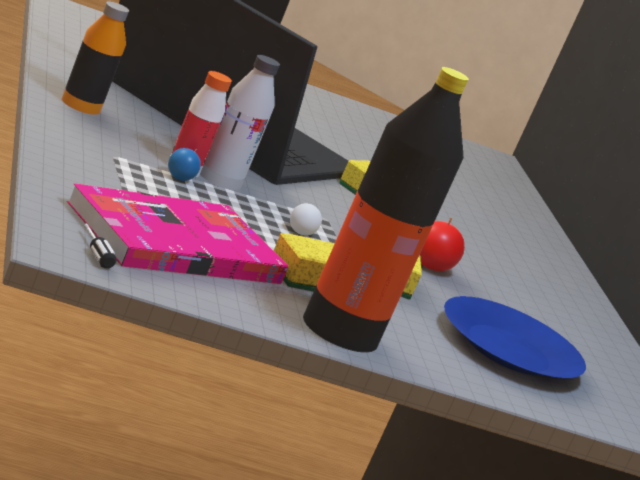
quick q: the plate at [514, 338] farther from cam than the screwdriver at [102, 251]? yes
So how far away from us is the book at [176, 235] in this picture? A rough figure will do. The camera is 6 feet from the book at [176, 235].
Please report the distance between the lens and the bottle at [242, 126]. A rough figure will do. Maybe 7 feet.
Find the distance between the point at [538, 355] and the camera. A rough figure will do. It's 7 feet away.
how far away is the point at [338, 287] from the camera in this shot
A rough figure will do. I'd say 6 feet.
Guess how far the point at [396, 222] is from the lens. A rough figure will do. Its depth is about 6 feet.
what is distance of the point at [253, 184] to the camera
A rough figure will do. The depth is 7 feet.
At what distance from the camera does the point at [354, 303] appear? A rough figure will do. 6 feet.
